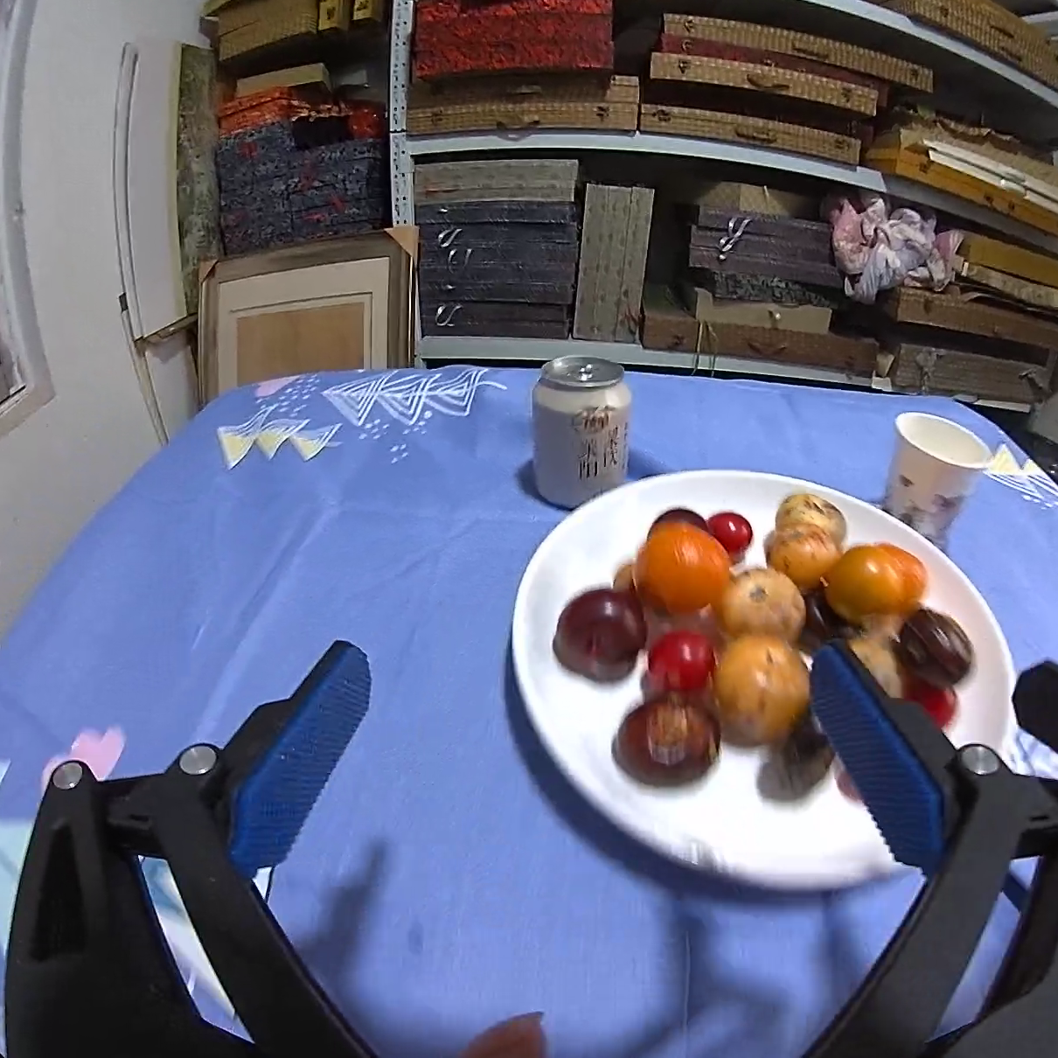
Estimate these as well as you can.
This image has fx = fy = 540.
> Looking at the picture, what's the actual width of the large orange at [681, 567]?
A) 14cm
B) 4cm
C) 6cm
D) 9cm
B
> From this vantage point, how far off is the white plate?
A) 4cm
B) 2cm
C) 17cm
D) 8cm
C
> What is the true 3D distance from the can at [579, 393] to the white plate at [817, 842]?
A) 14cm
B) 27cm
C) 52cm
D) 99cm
B
